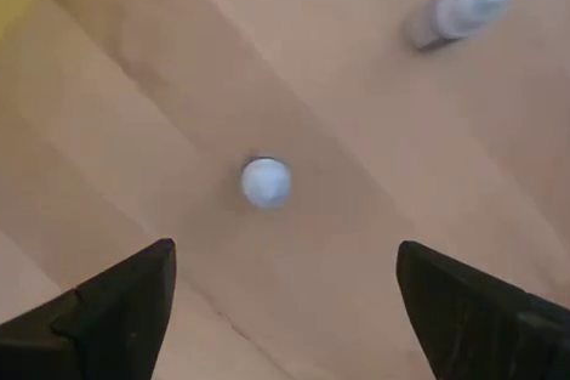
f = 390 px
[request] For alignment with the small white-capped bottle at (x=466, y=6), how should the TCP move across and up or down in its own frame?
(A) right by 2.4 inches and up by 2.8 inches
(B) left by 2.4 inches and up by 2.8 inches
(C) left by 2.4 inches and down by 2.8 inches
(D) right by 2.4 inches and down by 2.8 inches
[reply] A
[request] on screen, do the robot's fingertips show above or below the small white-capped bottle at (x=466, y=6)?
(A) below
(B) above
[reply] A
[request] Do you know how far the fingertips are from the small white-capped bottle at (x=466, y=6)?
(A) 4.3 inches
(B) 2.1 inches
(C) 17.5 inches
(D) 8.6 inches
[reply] A
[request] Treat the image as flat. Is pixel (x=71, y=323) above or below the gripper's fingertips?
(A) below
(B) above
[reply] A
